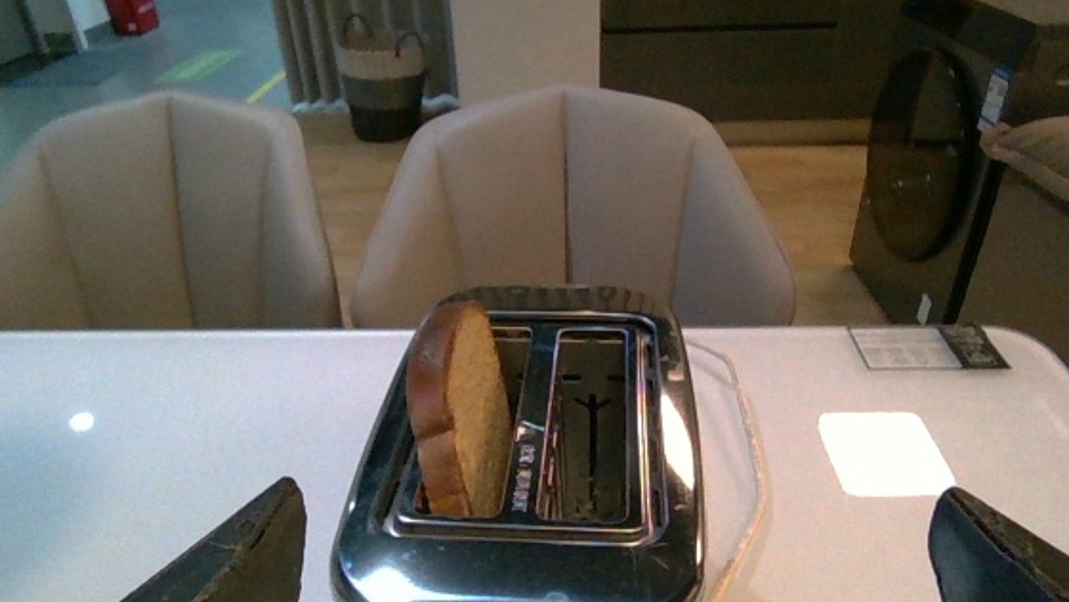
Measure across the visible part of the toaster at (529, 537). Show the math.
Physical size: about 14.5 cm
Edges: (336, 537), (703, 537)
Apparent size = 703 - 336 = 367 px
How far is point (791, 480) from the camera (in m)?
0.59
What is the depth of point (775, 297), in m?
0.84
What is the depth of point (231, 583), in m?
0.08
